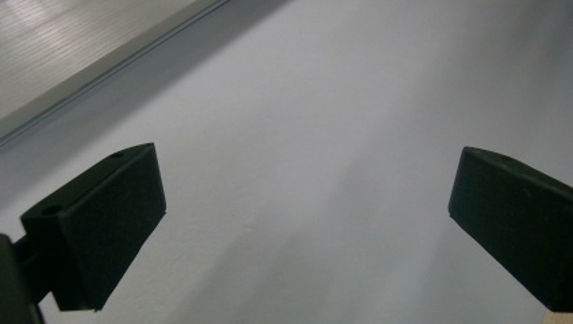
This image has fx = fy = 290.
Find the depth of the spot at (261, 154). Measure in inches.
6.5 in
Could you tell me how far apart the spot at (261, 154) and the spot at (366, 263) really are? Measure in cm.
7.8 cm
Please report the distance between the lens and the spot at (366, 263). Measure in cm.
13.3 cm
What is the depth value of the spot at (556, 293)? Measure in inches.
2.4 in
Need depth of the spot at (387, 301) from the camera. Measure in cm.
12.4 cm
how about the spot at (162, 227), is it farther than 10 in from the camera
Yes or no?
no
